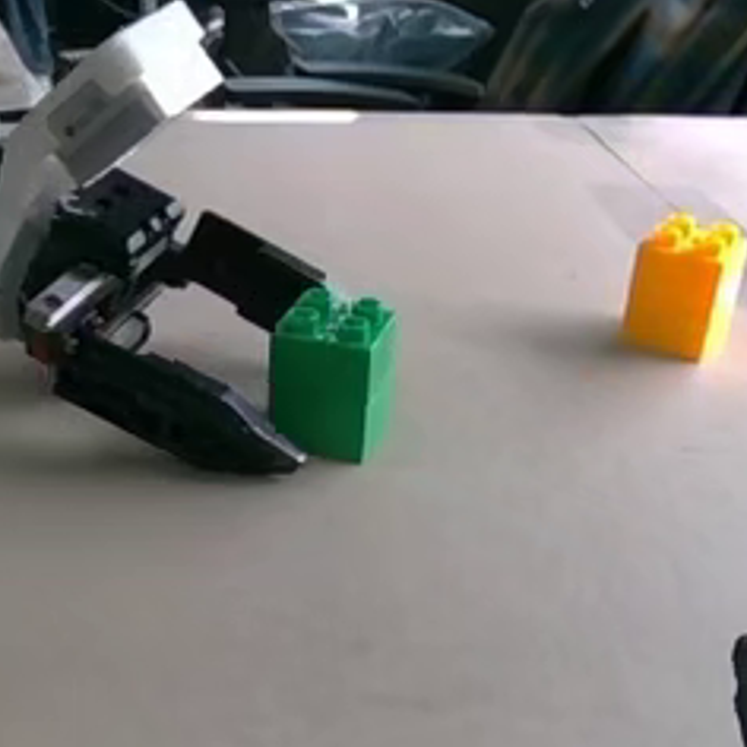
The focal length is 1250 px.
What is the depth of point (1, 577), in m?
0.318
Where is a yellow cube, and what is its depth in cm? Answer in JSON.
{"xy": [685, 273], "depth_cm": 42.8}
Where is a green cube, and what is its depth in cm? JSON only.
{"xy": [333, 346], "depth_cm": 35.4}
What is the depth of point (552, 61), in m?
1.027
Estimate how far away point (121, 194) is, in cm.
39.2
